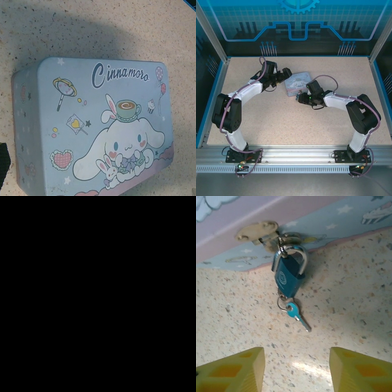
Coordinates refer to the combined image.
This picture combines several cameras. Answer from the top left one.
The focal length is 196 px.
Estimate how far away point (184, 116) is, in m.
0.420
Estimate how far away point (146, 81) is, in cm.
22.2
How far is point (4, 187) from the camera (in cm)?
18.8
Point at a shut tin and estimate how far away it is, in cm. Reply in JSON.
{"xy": [91, 127], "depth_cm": 16.7}
